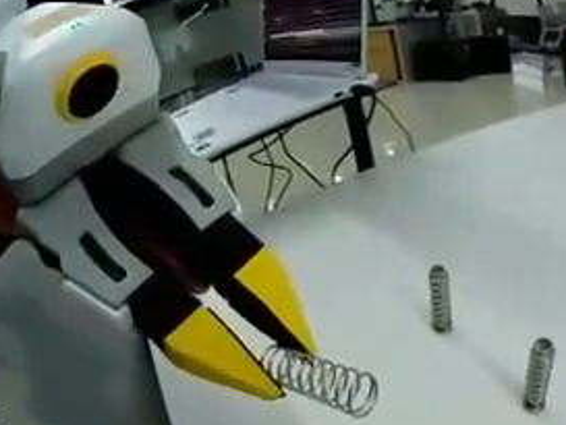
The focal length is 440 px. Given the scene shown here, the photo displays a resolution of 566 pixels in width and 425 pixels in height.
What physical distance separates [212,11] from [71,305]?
6.09 metres

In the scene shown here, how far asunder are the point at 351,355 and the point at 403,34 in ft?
16.76

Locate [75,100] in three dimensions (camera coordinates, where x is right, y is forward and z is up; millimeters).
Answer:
(-74, 142, 43)

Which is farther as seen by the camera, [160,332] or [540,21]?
[540,21]

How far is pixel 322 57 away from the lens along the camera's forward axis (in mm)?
618

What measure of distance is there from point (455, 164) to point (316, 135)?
3054 millimetres

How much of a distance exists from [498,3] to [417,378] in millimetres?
5960

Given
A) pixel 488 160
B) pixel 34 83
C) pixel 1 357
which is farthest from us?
pixel 488 160

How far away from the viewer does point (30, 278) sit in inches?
14.14

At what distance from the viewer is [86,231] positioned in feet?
0.55

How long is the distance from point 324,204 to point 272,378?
0.45 meters

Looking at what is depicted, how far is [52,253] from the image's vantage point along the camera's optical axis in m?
0.16

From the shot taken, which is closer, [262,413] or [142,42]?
[142,42]

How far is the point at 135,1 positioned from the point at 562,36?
535.7 cm

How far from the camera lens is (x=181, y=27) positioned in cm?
571.2

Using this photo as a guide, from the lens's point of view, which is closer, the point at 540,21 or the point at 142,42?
the point at 142,42

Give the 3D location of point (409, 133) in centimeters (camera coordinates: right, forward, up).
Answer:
(90.6, 312.3, 60.5)

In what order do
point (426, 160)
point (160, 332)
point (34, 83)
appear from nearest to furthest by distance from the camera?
point (34, 83) < point (160, 332) < point (426, 160)

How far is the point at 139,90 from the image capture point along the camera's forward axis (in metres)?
0.17

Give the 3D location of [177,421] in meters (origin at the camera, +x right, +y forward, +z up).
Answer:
(-0.090, 0.318, -0.163)

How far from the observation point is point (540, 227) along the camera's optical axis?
415 mm

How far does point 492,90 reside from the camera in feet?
12.80

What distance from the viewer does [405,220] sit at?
498mm
